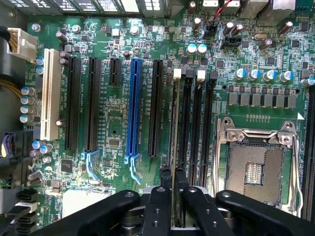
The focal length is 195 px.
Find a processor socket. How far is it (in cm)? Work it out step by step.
Position in the image: (255, 167)
Opposite edges: (213, 163), (298, 169)
Apparent size = √((298 − 213)² + (169 − 163)²) = 85 px
Real size ≈ 7.6 cm
Distance from the camera = focal length × real size / apparent size = 195 × 7.6 / 85 = 17.4 cm
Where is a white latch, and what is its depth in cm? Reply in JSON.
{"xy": [177, 74], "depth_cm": 16.6}
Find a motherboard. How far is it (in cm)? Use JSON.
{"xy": [112, 133], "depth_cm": 19.1}
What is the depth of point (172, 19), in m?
0.184
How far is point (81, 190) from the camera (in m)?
0.192
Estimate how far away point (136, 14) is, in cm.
18.3
